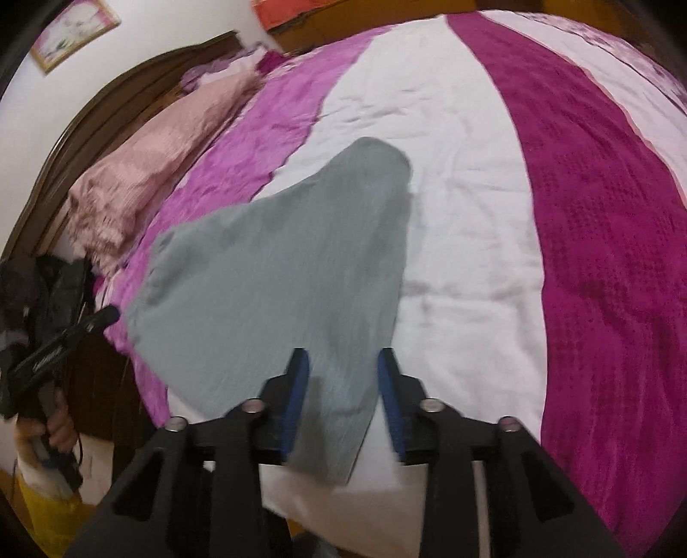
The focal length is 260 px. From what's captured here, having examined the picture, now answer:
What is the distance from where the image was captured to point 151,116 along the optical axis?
32.69 inches

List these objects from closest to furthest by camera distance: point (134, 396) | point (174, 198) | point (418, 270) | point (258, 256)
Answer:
point (418, 270) → point (258, 256) → point (174, 198) → point (134, 396)

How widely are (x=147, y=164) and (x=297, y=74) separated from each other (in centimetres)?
57.9

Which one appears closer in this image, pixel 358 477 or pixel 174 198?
pixel 358 477

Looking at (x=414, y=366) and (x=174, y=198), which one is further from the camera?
(x=174, y=198)

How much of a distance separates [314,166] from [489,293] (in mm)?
234

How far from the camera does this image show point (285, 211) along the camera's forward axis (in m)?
0.203

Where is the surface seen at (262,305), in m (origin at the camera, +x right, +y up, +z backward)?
(-0.058, -0.013, -0.185)

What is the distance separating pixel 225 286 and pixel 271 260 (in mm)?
52

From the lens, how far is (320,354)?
0.150 metres

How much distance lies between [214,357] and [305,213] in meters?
0.130

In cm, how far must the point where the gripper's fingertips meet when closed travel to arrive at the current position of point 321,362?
2.4

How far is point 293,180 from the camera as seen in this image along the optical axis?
0.909ft

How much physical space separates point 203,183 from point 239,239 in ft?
1.086

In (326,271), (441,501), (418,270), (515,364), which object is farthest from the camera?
(326,271)

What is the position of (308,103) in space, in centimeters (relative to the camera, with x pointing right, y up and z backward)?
(-6.9, 36.6, -42.8)

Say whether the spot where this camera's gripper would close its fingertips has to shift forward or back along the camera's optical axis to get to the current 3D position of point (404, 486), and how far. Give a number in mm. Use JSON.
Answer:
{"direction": "back", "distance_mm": 29}

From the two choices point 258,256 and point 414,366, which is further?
point 258,256

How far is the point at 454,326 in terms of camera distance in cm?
12.5

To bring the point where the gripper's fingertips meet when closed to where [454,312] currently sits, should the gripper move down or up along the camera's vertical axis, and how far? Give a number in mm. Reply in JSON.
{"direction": "up", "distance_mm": 24}

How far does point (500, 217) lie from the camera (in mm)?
141

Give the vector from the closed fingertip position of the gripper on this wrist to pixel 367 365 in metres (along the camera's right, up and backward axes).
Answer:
(0.012, -0.005, -0.007)

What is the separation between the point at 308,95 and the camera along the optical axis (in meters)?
0.462

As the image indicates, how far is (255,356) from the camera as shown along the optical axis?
168 mm

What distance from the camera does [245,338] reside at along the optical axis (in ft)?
0.586

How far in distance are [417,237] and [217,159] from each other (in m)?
0.556

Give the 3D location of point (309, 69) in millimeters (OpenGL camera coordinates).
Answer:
(-115, 728, -653)
